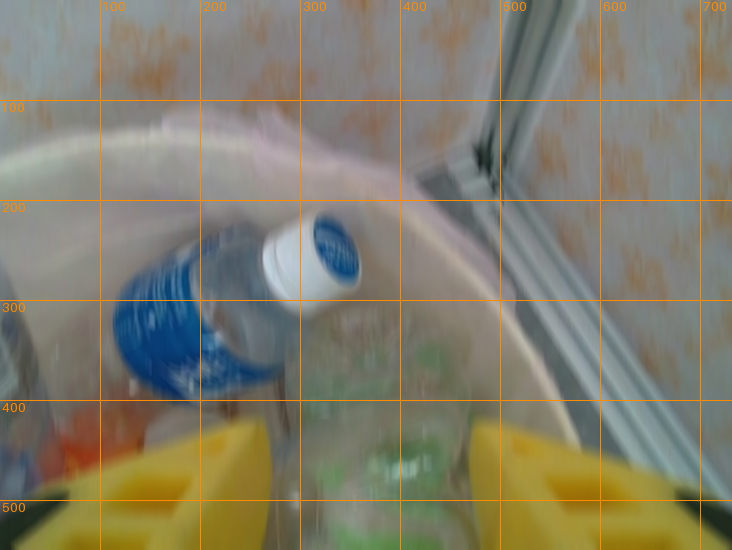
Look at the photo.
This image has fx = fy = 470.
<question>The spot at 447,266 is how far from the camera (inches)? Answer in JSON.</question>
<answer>{"estimate_in": 5.3}</answer>
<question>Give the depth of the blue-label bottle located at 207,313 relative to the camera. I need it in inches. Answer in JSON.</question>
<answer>{"estimate_in": 6.1}</answer>
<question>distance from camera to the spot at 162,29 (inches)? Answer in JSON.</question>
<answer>{"estimate_in": 10.2}</answer>
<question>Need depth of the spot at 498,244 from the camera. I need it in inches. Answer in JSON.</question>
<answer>{"estimate_in": 18.1}</answer>
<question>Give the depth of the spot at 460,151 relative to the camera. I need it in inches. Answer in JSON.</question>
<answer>{"estimate_in": 20.0}</answer>
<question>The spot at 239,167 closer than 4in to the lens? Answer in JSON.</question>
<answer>{"estimate": false}</answer>
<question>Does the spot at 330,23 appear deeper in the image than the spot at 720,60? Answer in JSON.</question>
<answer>{"estimate": true}</answer>
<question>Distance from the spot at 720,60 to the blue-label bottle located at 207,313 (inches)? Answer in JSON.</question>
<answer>{"estimate_in": 11.6}</answer>
